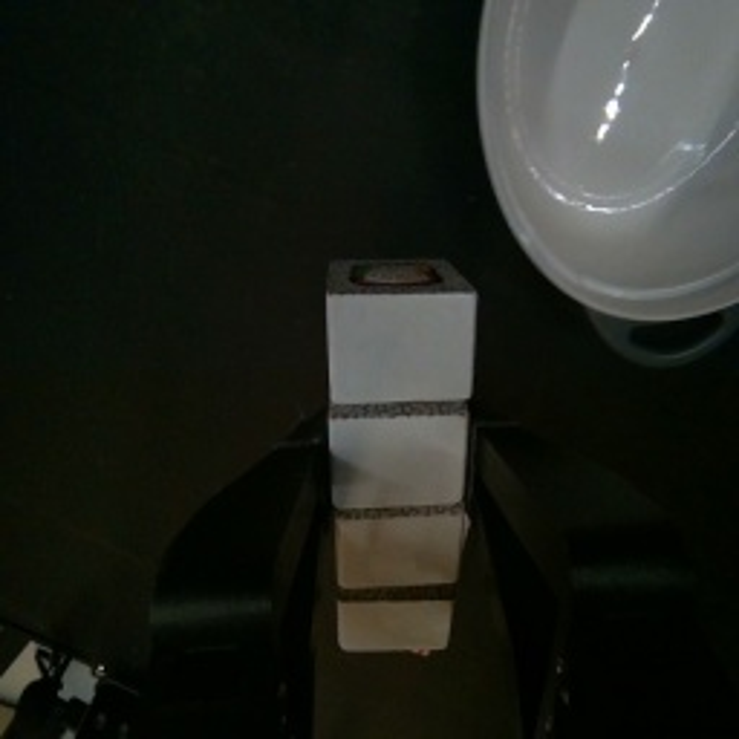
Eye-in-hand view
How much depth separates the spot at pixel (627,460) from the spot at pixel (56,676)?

19.6 cm.

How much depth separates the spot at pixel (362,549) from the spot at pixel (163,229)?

12.6 cm.

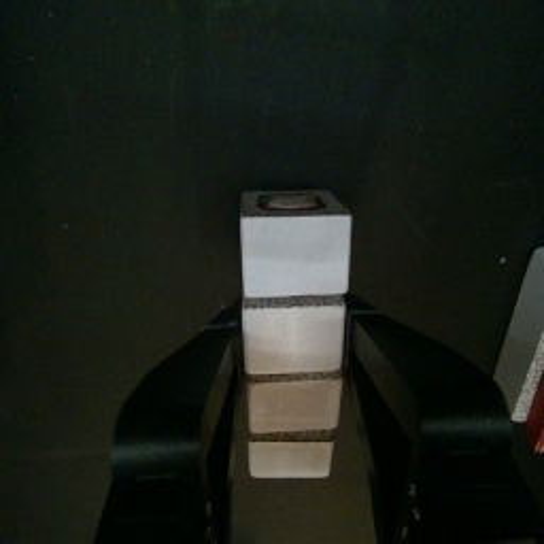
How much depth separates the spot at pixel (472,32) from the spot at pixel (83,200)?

3.1 cm.

